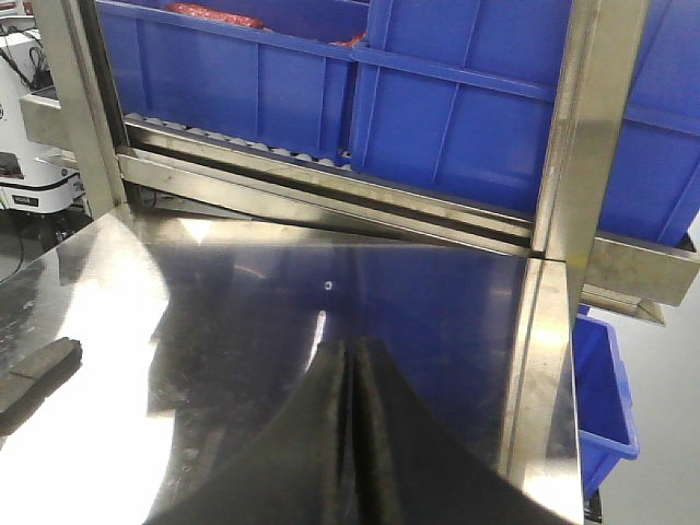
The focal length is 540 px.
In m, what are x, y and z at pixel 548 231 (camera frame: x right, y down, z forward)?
(0.229, -0.015, 0.629)

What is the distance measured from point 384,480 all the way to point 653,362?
166.0 centimetres

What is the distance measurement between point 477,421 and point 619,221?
0.39m

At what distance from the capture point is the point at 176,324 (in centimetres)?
54.1

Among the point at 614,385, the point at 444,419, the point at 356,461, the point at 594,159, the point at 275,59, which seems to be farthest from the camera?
the point at 614,385

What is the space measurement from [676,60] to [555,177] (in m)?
0.18

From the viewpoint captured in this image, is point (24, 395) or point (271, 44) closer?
point (24, 395)

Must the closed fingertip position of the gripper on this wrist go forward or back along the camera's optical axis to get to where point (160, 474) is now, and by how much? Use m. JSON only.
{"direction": "forward", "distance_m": 0.278}

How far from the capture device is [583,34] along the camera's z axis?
51.9 cm

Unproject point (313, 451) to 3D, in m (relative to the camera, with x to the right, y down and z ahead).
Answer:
(-0.005, 0.028, 0.074)

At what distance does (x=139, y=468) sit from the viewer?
402 mm

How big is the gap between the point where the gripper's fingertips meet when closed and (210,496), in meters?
0.06

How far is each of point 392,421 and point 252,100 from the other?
2.541ft

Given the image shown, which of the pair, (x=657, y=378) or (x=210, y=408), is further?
(x=657, y=378)

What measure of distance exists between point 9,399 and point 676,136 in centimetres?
71.7

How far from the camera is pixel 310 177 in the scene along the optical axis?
73.8 centimetres

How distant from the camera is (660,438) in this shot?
1.28 m

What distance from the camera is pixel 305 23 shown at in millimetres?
1014

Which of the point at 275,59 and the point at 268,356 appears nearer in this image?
the point at 268,356

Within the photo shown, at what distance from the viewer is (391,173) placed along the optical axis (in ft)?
2.48

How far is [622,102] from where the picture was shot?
53.4 cm

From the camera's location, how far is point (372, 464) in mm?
80

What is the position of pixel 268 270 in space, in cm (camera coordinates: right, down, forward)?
(-9.4, 3.1, 62.5)

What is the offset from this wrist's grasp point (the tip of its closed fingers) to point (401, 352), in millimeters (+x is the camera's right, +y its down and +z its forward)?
(48, 72, 387)

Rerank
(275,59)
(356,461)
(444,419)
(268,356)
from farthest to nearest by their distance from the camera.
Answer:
(275,59) > (268,356) > (444,419) > (356,461)

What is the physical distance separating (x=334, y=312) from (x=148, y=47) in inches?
20.56

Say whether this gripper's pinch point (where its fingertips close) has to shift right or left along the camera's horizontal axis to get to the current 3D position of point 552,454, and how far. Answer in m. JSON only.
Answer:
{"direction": "right", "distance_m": 0.152}
